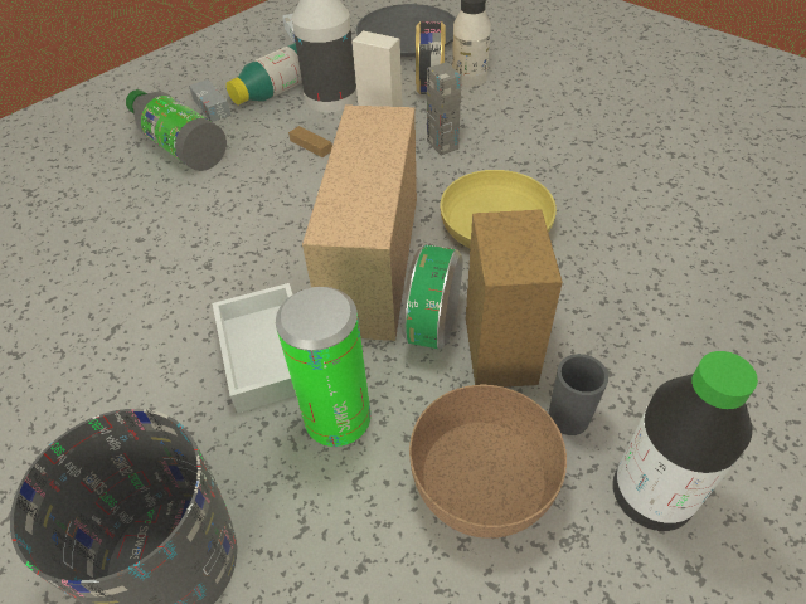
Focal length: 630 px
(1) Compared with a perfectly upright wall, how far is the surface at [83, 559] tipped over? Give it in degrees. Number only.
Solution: 5
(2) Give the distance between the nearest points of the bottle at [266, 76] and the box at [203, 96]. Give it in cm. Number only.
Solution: 0.9
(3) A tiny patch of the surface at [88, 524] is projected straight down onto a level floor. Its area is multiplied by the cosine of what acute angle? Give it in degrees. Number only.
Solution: 86
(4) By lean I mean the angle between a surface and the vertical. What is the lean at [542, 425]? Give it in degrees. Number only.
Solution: 7
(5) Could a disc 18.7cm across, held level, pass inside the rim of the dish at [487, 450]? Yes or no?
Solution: no
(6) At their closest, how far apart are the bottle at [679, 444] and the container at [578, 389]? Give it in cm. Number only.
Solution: 3.4
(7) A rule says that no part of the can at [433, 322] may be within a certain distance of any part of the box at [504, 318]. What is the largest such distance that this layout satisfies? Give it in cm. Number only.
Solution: 0.9
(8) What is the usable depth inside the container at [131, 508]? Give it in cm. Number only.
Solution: 11.4
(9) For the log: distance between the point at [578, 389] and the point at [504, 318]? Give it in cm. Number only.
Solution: 9.5
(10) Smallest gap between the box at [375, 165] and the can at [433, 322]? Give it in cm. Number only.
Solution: 1.1
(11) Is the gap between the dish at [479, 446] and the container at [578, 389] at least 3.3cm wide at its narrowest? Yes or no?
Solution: no
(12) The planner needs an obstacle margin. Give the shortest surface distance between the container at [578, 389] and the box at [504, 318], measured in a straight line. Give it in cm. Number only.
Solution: 1.8
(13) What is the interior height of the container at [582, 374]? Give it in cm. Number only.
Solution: 5.9
